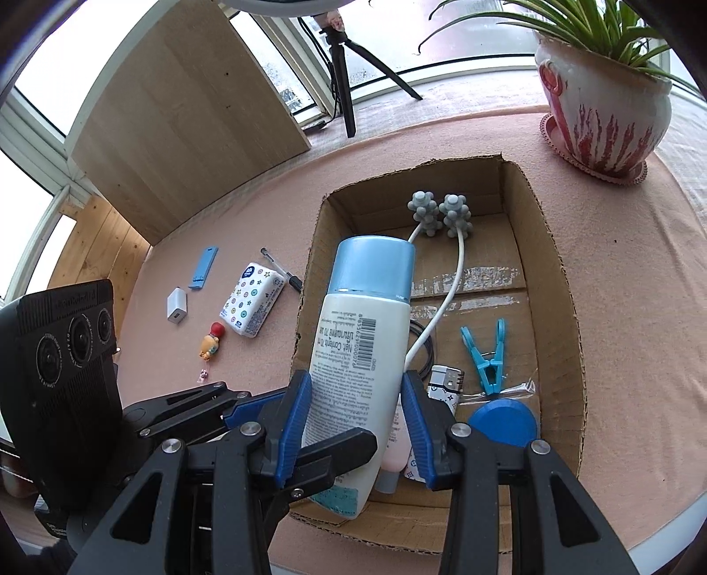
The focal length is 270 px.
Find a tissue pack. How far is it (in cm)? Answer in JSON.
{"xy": [254, 299], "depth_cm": 27.1}
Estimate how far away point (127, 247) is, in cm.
57.3
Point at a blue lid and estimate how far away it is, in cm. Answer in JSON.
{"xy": [504, 423], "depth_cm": 14.1}
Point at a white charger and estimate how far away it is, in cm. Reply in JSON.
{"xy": [177, 305], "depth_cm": 36.2}
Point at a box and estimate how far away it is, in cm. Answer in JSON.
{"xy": [570, 310], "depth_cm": 11.3}
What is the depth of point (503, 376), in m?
0.17
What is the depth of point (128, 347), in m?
0.47
